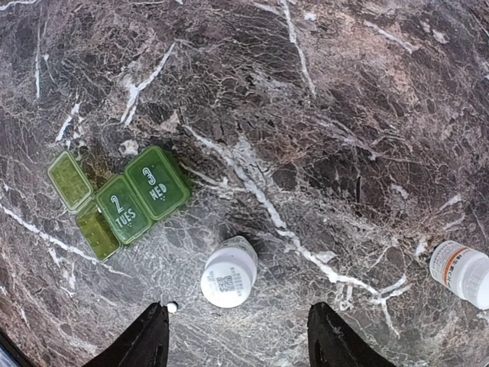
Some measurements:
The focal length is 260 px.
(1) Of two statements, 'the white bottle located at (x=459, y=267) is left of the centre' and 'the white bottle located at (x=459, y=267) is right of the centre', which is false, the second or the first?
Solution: The first.
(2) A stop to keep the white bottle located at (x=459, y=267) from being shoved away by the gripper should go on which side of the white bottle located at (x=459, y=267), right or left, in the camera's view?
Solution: Right.
